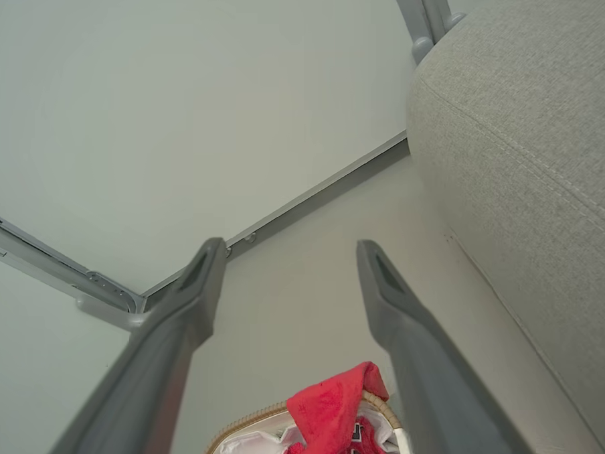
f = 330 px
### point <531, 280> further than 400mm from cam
no

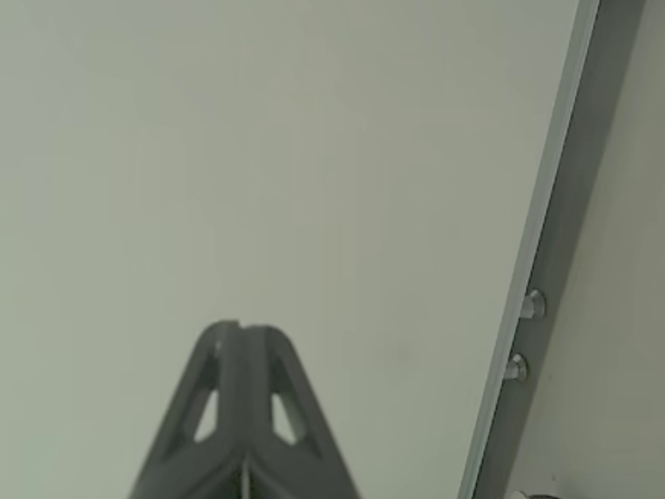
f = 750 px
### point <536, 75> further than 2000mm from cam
no

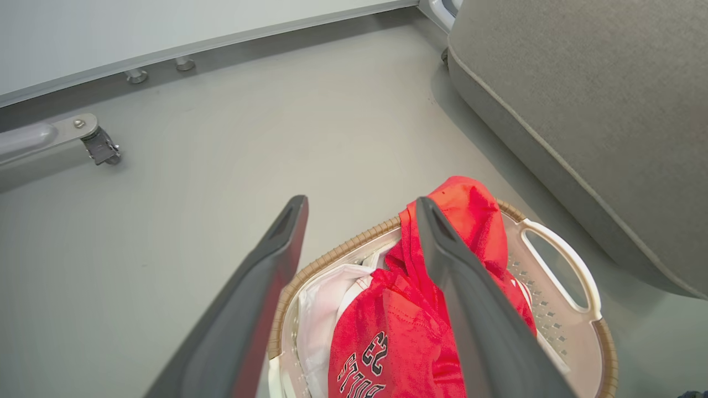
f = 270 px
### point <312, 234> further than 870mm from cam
no

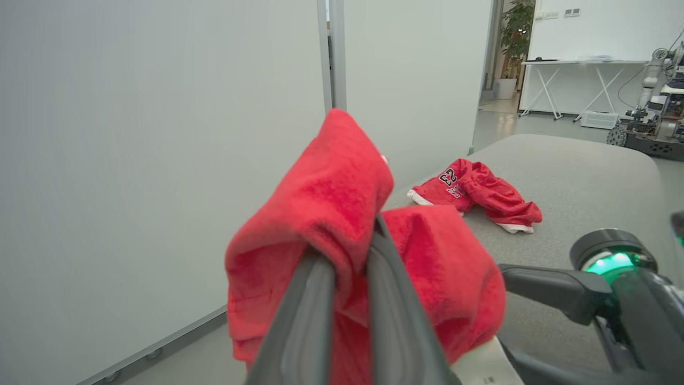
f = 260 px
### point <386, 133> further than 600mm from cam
yes

